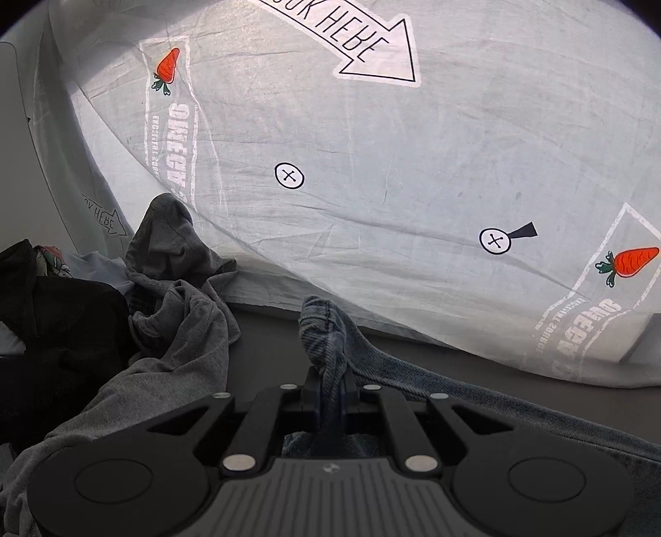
What's the distance to the point at <439, 108> from the camera position? [centimetres]
Answer: ~17.5 cm.
Give me the range from the camera to the point at <451, 258>. [centimetres]
Answer: ~25.9 cm.
Checking: how far is the point at <246, 300> from my camera right now? [centimetres]
Answer: ~39.6 cm.
What is the distance between the camera and the point at <587, 298>? [centimetres]
Answer: ~21.8 cm.
What's the camera's distance to the point at <258, 55>? [centimetres]
Answer: ~18.5 cm.
